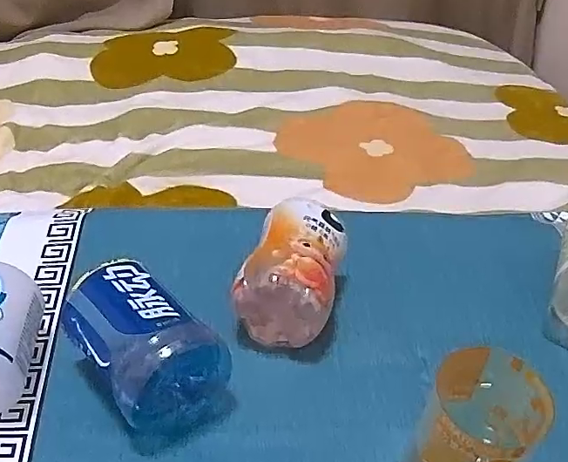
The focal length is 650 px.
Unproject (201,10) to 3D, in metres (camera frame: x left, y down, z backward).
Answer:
(0.178, -0.532, -1.484)

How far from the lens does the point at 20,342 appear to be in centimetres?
33.5

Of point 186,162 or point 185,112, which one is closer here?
point 186,162

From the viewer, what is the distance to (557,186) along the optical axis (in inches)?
35.06

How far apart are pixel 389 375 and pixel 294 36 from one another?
984 mm

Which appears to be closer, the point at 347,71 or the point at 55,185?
the point at 55,185

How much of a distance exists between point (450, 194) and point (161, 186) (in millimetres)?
389

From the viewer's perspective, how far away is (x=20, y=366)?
0.33 meters

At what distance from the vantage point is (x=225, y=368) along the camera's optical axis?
1.121ft

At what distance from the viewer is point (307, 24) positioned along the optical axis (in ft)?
4.39

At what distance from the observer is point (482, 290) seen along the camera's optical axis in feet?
1.50

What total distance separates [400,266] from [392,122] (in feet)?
1.96

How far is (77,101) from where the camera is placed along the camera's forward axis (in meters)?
1.07

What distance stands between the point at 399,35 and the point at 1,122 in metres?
0.81

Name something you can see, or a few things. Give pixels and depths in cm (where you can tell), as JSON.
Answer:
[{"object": "flowered quilt", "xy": [212, 118], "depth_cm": 101.1}, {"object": "clear orange-print cup", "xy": [478, 442]}]

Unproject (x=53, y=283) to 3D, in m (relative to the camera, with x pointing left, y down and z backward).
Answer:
(0.159, 0.033, -0.432)

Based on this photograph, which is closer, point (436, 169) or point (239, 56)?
point (436, 169)

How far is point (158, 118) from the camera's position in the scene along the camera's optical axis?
39.75 inches
